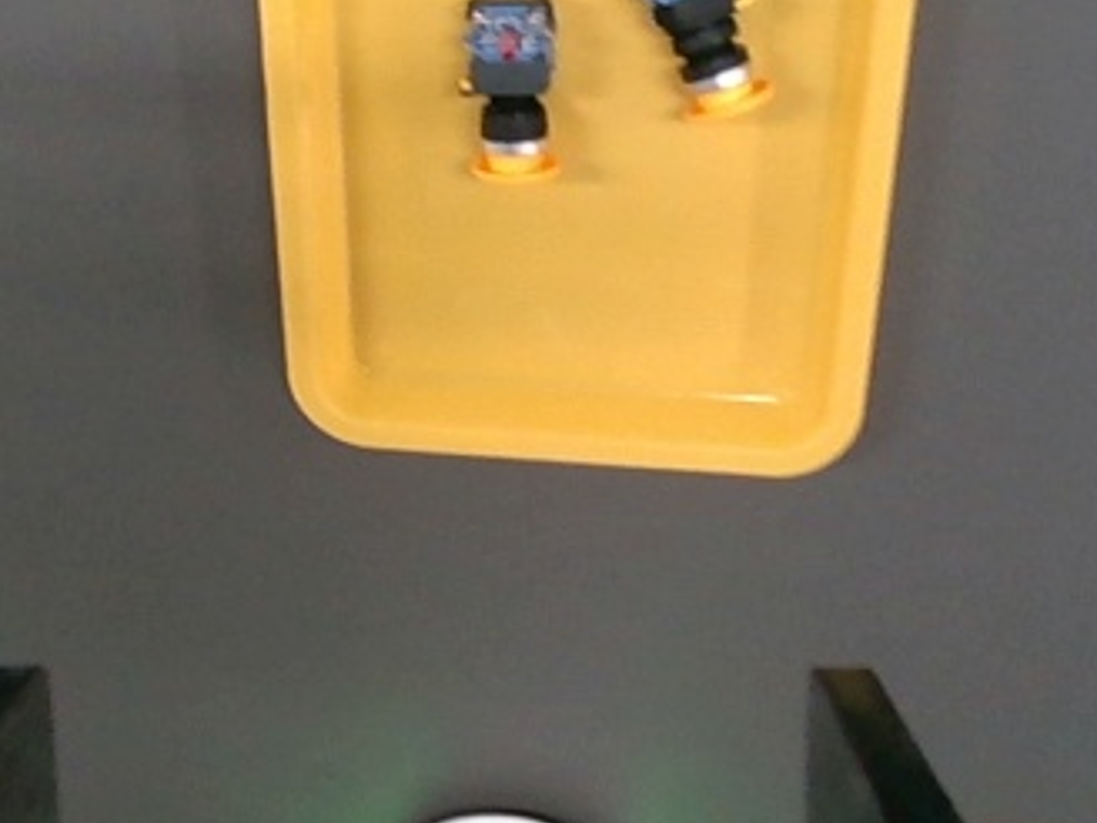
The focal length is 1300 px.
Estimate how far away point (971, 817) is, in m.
0.699
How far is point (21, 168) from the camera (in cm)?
62.4
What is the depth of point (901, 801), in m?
0.118
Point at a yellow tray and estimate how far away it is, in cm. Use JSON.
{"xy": [650, 306], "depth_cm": 60.6}
